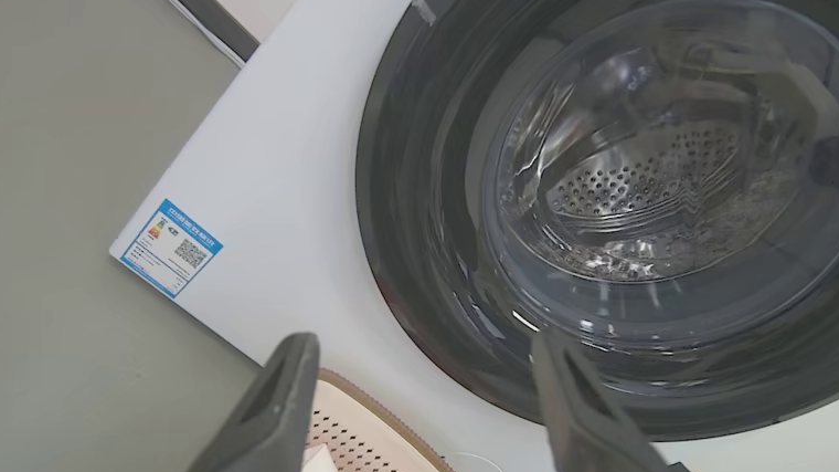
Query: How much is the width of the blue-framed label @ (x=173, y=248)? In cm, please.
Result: 6.7
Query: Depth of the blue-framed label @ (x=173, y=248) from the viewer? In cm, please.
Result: 53.8
